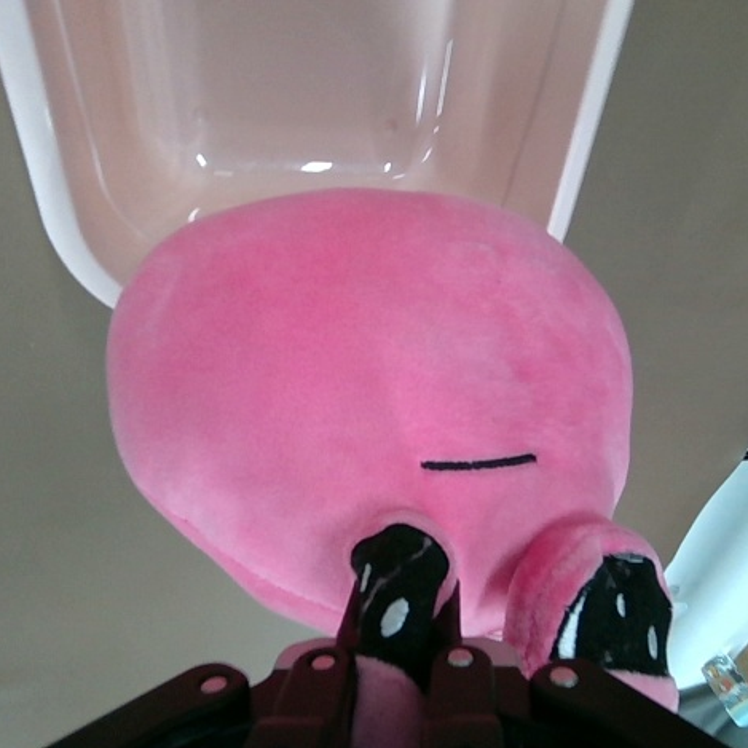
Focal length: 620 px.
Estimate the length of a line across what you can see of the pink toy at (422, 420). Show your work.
Real size ≈ 15.9 cm
Endpoints: (109, 351), (626, 466)
Size in pixels = √((626 - 109)² + (466 - 351)²) = 530 px
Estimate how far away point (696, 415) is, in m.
0.692
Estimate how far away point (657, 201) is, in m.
0.497
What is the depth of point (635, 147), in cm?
45.9
